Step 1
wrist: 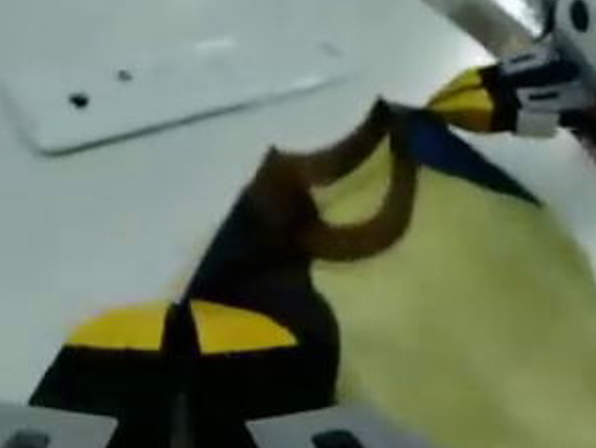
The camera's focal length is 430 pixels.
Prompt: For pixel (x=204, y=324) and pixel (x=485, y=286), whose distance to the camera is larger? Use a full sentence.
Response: Out of pixel (x=204, y=324) and pixel (x=485, y=286), the one further from the camera is pixel (x=485, y=286).

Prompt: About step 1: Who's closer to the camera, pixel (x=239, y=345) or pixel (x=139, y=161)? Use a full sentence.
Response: Of pixel (x=239, y=345) and pixel (x=139, y=161), the shallower in depth is pixel (x=239, y=345).

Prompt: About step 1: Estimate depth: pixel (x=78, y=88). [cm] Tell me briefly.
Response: The camera depth at pixel (x=78, y=88) is 18.2 cm.

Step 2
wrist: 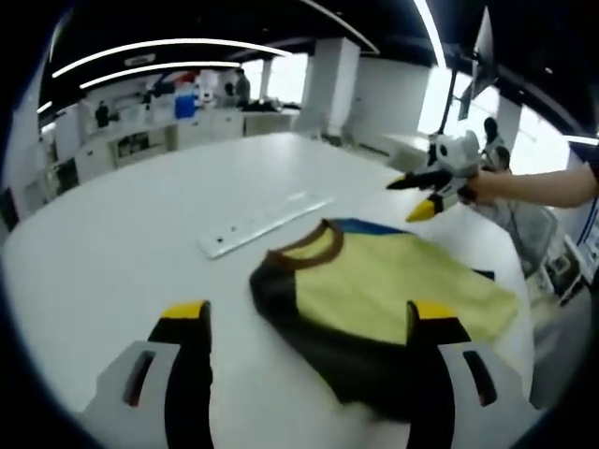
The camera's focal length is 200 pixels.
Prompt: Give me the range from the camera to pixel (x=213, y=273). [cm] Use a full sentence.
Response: From where the picture was taken, pixel (x=213, y=273) is about 22.9 cm away.

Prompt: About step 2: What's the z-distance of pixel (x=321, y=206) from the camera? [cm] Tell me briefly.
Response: The distance from the camera to pixel (x=321, y=206) is 40.6 cm.

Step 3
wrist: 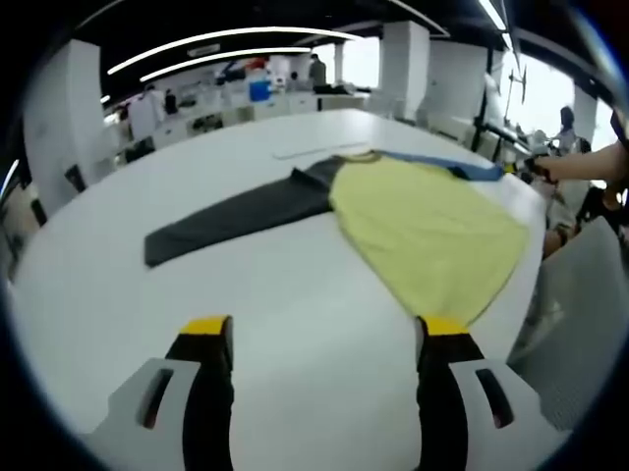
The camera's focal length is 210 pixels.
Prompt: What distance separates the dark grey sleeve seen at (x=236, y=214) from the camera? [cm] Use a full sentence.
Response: The camera is separated from the dark grey sleeve seen at (x=236, y=214) by 31.3 cm.

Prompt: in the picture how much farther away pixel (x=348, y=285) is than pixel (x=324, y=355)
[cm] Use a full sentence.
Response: The depth gap between pixel (x=324, y=355) and the farther pixel (x=348, y=285) is 5.9 cm.

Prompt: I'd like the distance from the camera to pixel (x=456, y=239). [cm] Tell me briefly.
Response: The camera's distance to pixel (x=456, y=239) comes out to 27.0 cm.

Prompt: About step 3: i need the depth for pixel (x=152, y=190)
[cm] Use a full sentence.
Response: From where the picture was taken, pixel (x=152, y=190) is about 40.5 cm away.

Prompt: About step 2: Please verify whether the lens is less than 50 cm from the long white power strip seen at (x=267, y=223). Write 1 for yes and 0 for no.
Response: 1

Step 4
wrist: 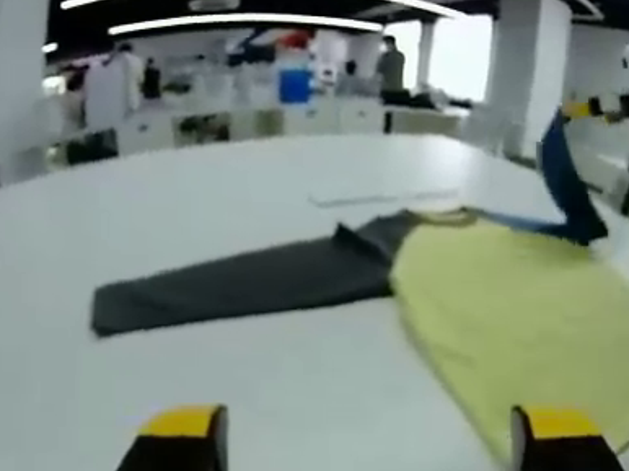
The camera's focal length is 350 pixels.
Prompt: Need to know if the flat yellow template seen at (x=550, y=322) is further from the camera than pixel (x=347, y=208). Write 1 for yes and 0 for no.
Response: 0

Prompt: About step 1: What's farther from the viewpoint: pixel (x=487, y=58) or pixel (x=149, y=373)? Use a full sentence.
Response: Of pixel (x=487, y=58) and pixel (x=149, y=373), the one farther from the camera is pixel (x=487, y=58).

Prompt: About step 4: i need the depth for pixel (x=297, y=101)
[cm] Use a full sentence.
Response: Judging by eye, pixel (x=297, y=101) is 250.8 cm from the camera.

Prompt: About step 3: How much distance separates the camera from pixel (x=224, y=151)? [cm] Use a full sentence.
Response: Seen from the camera, pixel (x=224, y=151) lies at a depth of 56.5 cm.

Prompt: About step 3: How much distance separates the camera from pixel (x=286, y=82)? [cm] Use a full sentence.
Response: The estimated depth of pixel (x=286, y=82) from the camera is 461.0 cm.

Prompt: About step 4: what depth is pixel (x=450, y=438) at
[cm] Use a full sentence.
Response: Seen from the camera, pixel (x=450, y=438) lies at a depth of 18.5 cm.

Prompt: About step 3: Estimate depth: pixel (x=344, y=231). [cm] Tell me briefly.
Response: The camera's distance to pixel (x=344, y=231) comes out to 28.5 cm.

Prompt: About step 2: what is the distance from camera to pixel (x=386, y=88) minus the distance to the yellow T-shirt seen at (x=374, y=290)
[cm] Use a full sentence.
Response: Behind the yellow T-shirt seen at (x=374, y=290), at a greater camera distance, sits pixel (x=386, y=88), by 328.9 cm.

